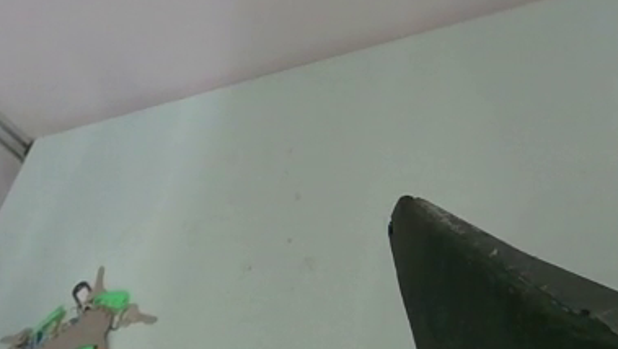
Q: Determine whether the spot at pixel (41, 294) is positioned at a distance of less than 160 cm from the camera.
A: yes
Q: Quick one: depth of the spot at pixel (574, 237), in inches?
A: around 21 in
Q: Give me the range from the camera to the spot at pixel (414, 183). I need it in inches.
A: around 25 in
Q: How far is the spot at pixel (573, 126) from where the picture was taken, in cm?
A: around 60 cm
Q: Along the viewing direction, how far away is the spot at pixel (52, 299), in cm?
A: around 79 cm
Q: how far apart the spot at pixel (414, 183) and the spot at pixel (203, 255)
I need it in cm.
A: around 22 cm
